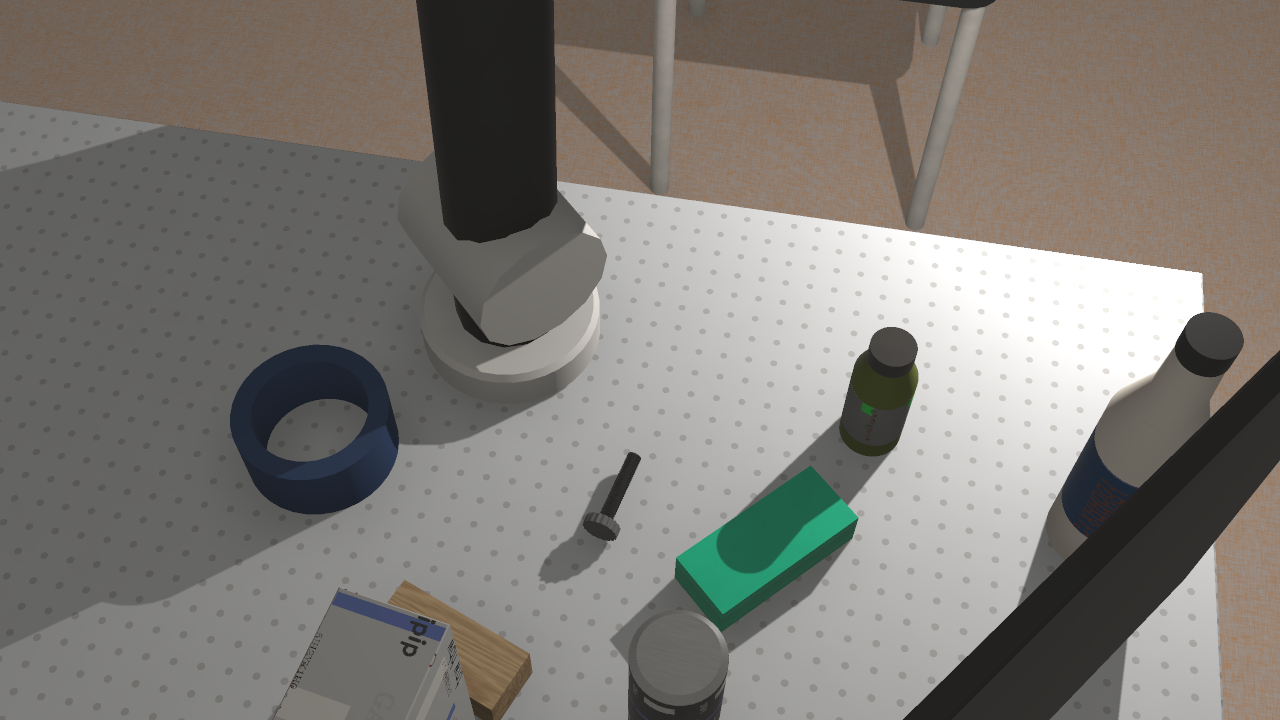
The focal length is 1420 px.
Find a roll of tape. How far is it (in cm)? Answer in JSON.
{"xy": [296, 389], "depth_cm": 96.4}
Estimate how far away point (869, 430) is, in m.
0.94
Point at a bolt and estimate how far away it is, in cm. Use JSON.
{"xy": [605, 518], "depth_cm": 91.0}
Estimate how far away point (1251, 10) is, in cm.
233.2
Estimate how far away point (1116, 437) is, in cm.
81.0
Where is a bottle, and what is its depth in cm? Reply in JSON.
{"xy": [880, 393], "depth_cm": 90.0}
